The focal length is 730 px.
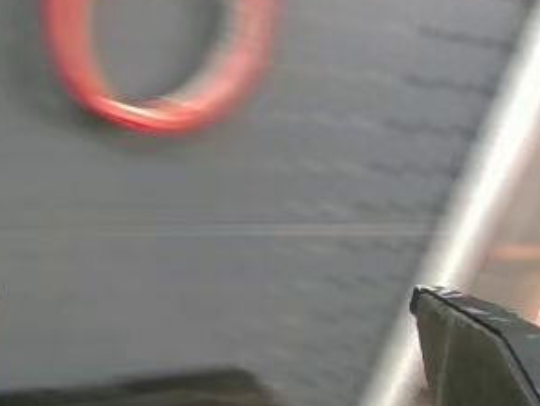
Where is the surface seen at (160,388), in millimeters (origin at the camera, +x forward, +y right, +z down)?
(374, -57, 97)

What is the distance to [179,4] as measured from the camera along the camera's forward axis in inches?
11.48

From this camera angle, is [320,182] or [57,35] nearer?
[57,35]

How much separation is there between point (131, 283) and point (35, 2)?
5.31 inches

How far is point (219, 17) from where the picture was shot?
0.997ft

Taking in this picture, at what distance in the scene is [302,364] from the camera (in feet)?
1.393

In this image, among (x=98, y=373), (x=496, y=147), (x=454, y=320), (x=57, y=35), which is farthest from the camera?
(x=496, y=147)

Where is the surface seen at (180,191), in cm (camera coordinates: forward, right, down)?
(33.1, -4.0, -0.5)

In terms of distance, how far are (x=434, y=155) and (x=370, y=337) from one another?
0.115m

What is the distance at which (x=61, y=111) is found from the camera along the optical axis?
11.19 inches

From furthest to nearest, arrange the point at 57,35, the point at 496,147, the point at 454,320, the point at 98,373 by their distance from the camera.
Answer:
1. the point at 496,147
2. the point at 98,373
3. the point at 57,35
4. the point at 454,320

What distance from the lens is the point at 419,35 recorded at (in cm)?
36.4

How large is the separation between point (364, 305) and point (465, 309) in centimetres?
32.2

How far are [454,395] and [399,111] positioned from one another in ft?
0.913

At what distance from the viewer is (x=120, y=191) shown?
1.029 ft

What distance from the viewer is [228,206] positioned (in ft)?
1.145

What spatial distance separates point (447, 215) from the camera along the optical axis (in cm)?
43.3

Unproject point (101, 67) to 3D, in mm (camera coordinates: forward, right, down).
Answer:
(282, -65, -53)

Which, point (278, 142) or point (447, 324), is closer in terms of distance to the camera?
point (447, 324)

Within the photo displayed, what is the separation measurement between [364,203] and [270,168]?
0.217 ft

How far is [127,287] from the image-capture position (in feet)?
1.105

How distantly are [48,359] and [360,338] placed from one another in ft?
0.635

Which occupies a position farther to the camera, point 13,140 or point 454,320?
point 13,140
